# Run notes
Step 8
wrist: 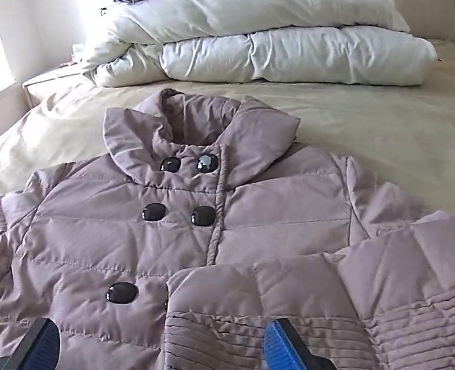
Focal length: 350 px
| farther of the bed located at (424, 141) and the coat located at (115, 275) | the bed |
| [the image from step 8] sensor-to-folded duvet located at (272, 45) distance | 81.9 cm |
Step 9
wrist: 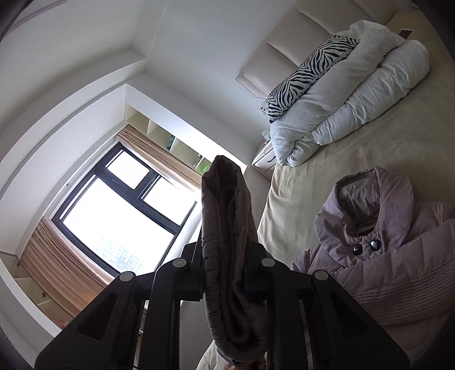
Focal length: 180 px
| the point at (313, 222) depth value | 57.7 cm |
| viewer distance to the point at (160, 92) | 204.7 cm |
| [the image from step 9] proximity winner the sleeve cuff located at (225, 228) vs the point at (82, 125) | the sleeve cuff located at (225, 228) |
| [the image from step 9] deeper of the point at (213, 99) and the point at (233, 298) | the point at (213, 99) |
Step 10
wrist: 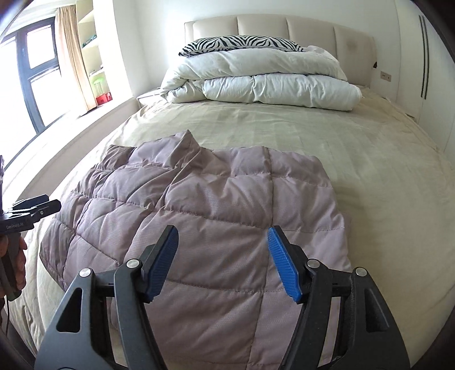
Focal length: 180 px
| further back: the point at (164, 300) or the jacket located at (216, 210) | the jacket located at (216, 210) |
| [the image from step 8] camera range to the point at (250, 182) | 39.0 cm |
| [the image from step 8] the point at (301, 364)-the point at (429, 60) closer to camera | the point at (301, 364) |
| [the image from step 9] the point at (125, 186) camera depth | 250.4 cm |
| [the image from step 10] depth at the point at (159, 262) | 8.2 cm |
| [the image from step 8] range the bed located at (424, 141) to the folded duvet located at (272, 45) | 45.8 cm |
